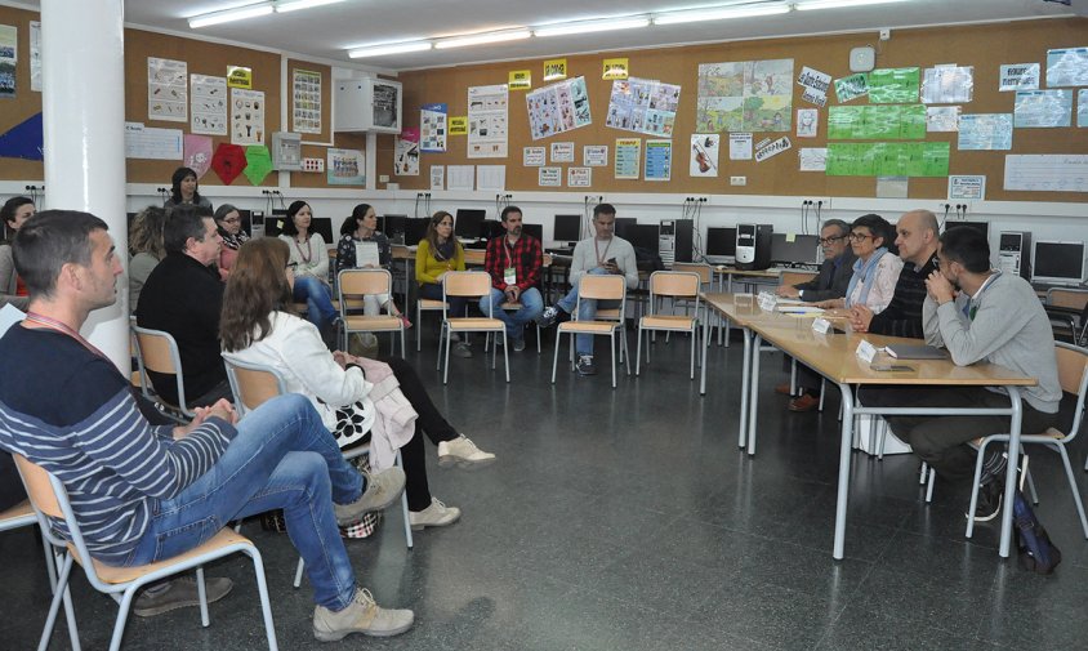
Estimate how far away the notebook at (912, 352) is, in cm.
334.2
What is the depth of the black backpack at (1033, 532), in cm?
302.9
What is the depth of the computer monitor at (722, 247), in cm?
822.7
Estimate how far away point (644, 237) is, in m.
8.359
